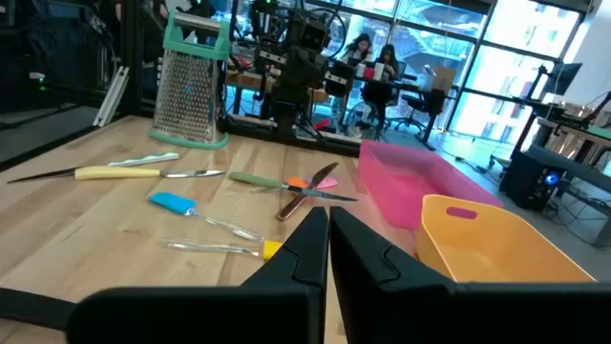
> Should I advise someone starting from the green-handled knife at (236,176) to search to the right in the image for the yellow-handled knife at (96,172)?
no
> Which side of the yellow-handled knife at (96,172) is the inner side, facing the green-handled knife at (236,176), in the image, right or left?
right
